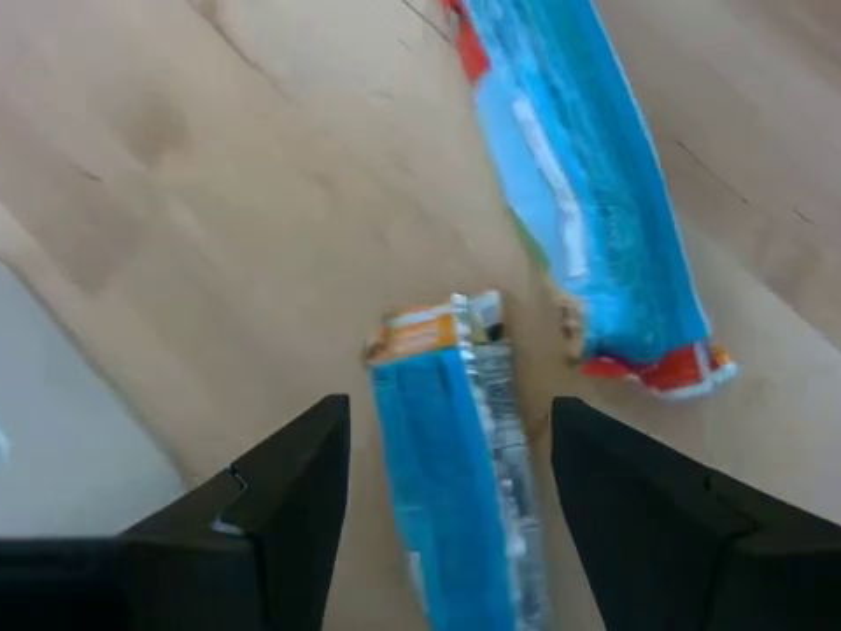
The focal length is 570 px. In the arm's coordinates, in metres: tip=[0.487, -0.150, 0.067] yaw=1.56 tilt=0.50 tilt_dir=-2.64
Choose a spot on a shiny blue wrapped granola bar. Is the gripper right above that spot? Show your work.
Shiny blue wrapped granola bar: at (451, 465)
Where the gripper would land: (470, 410)
Offset right in the picture ≈ -0.005 m
Offset up in the picture ≈ -0.013 m
Picture right, in the arm's axes = (cos(yaw), sin(yaw)) = (cos(1.56), sin(1.56)) = (0.011, 1.000)
Picture up, in the arm's axes = (-sin(yaw), cos(yaw)) = (-1.000, 0.011)
Move = offset right × picture right + offset up × picture up = -0.005 × (0.011, 1.000) + (-0.013) × (-1.000, 0.011) = (0.013, -0.005) m
Target = tip + move = (0.487, -0.150) + (0.013, -0.005) = (0.500, -0.155) m
Distance to move = √(0.013² + (-0.005)²) = 0.014 m
Lined up (within 0.02 m)? 0.014 < 0.02, so yes
